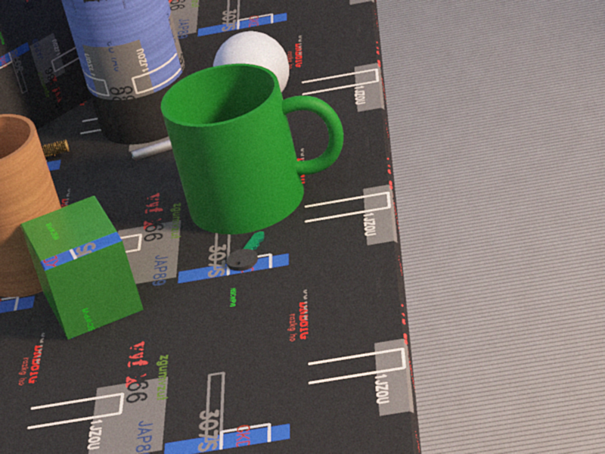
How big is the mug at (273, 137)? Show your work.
Real size ≈ 11.5 cm
Opposite edges: (177, 164), (339, 119)
Size in the image = √((339 − 177)² + (164 − 119)²) = 168 px
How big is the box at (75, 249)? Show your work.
Real size ≈ 8.5 cm
Opposite edges: (60, 208), (105, 325)
Size in the image = √((105 − 60)² + (325 − 208)²) = 125 px
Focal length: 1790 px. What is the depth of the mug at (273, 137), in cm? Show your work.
Depth = focal length × real size ÷ size in the image = 1790 × 11.5 ÷ 168 = 122.5 cm
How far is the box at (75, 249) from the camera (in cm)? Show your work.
Depth = focal length × real size ÷ size in the image = 1790 × 8.5 ÷ 125 = 121.7 cm
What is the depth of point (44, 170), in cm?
119.9
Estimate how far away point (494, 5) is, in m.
3.38
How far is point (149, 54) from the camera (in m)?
1.33
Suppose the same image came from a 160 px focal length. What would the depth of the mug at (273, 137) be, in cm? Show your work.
Depth = focal length × real size ÷ size in the image = 160 × 11.5 ÷ 168 = 11.0 cm
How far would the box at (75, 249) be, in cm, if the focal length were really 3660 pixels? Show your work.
Depth = focal length × real size ÷ size in the image = 3660 × 8.5 ÷ 125 = 248.9 cm
